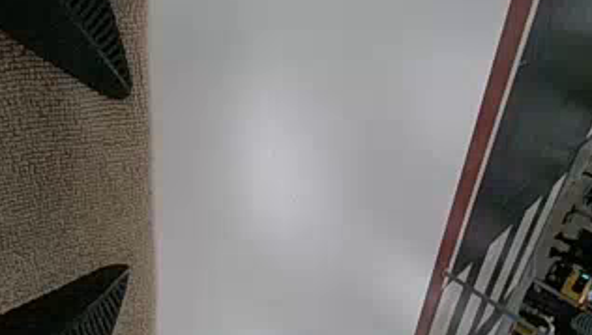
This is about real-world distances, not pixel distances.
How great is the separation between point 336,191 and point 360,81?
8.0 cm

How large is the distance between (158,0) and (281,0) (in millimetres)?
61

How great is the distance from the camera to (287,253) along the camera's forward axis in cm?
28.1

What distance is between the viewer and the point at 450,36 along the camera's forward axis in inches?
11.88

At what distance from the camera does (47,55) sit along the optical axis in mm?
130

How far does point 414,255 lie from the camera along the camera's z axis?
1.453 ft

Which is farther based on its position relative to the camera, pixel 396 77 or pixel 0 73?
pixel 396 77

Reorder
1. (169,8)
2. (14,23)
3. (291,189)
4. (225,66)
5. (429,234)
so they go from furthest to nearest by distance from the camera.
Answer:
(429,234), (291,189), (225,66), (169,8), (14,23)

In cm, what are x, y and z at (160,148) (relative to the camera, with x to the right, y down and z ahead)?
(-6.1, -0.8, 18.2)

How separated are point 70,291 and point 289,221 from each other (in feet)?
0.458

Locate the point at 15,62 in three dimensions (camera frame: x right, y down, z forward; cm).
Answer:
(-9.0, -3.4, 12.7)

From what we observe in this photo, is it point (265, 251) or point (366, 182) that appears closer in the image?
point (265, 251)

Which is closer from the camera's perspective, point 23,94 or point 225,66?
point 23,94

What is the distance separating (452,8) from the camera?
11.33 inches

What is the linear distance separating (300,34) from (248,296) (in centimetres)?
17.2

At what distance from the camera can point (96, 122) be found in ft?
0.501

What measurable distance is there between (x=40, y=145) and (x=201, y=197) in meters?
0.083

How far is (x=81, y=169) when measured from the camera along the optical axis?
0.156 metres

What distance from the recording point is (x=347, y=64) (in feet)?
0.787

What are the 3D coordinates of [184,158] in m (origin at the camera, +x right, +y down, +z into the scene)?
(-0.053, -0.004, 0.192)

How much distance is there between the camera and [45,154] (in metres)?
0.145

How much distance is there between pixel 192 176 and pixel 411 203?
0.241m

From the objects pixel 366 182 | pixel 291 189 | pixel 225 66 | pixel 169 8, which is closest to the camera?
pixel 169 8
